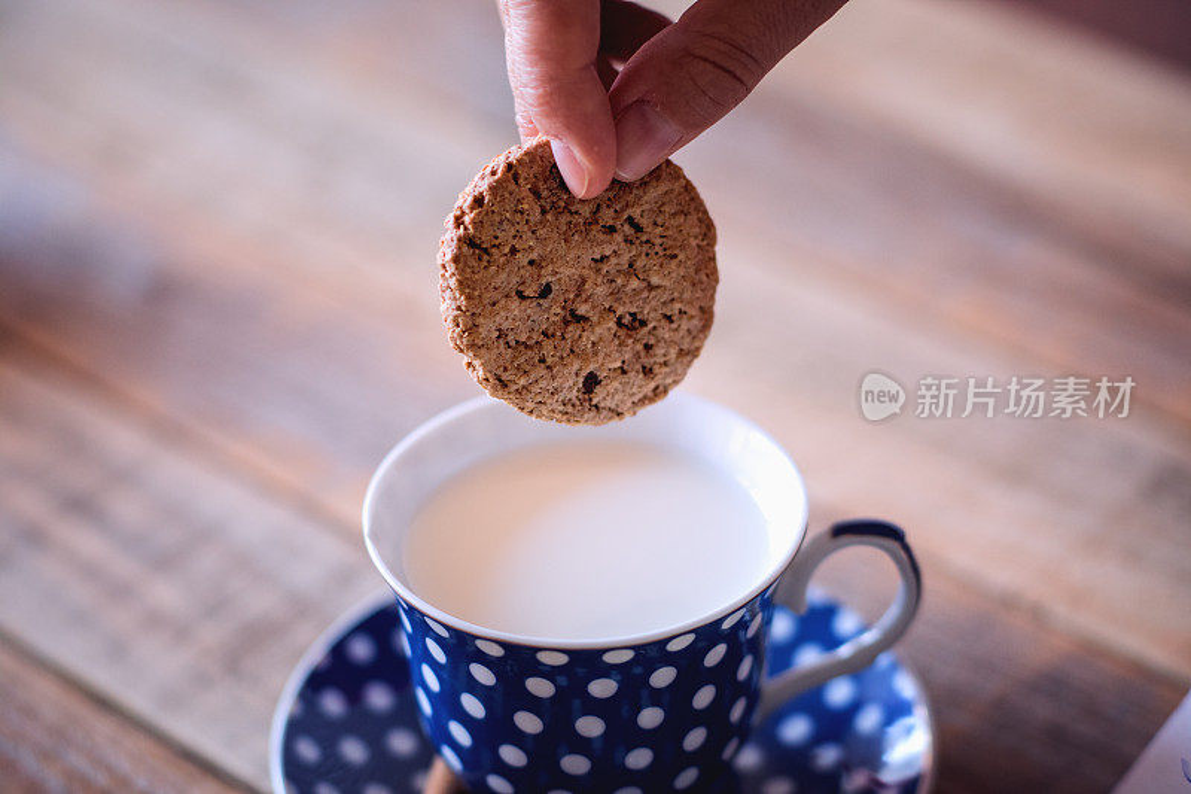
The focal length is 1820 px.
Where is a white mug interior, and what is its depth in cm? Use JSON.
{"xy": [521, 431], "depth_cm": 39.8}
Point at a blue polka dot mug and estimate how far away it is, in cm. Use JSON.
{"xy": [614, 680], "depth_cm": 33.8}
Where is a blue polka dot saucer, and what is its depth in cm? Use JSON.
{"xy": [779, 756], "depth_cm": 39.0}
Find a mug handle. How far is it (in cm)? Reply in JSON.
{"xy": [868, 638], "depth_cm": 38.0}
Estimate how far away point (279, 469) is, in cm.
45.5
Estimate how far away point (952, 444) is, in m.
0.458
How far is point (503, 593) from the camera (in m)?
0.367
